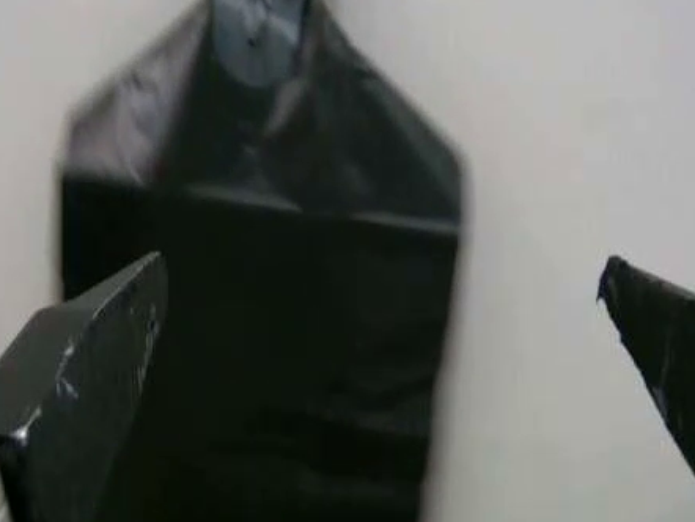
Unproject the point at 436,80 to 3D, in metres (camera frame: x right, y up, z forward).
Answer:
(0.066, 0.101, 0.387)

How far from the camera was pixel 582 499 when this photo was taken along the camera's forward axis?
42.6 cm

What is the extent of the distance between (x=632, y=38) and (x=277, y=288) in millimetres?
289

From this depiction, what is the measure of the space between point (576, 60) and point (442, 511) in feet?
0.947

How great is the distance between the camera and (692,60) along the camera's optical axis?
372 mm

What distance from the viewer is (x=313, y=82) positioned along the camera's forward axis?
34.8 cm

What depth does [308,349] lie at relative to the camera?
0.378 metres

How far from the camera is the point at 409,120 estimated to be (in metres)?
0.360

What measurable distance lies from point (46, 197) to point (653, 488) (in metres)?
0.536

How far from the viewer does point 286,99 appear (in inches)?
13.77

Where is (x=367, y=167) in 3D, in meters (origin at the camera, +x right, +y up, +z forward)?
(0.013, 0.048, 0.353)

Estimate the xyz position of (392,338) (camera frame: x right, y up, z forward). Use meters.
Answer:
(0.031, -0.041, 0.362)

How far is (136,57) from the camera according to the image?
1.325ft

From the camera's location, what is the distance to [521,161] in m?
0.391

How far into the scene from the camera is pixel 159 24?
0.399 metres

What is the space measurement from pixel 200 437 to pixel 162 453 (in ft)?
0.110

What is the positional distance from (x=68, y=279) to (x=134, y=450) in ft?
0.373

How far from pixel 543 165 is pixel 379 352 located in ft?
0.534
